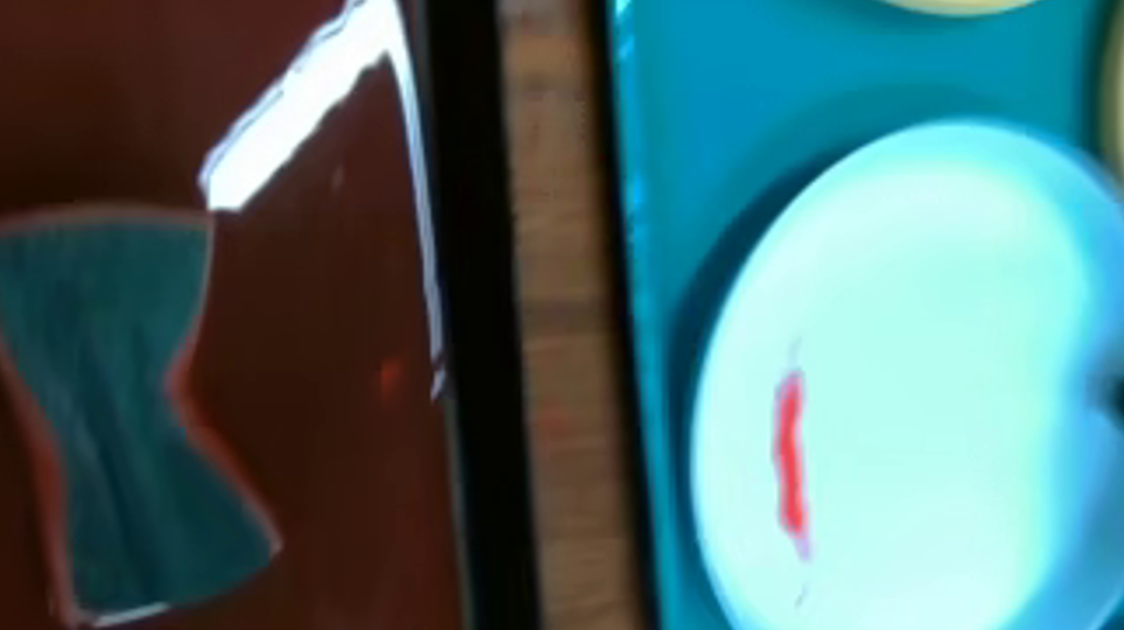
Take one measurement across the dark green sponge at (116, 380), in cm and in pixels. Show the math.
Physical size ~ 9.1 cm
Edges: (79, 210), (166, 607)
Size in the image = sqrt((166 - 79)**2 + (607 - 210)**2) = 406 px
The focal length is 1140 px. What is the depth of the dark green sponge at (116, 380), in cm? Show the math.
Depth = focal length * physical size / size in the image = 1140 * 9.1 / 406 = 25.6 cm
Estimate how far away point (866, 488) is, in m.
0.36
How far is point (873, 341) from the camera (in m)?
0.35
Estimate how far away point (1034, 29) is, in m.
0.37
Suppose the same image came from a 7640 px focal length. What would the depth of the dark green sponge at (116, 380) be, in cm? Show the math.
Depth = focal length * physical size / size in the image = 7640 * 9.1 / 406 = 171.2 cm
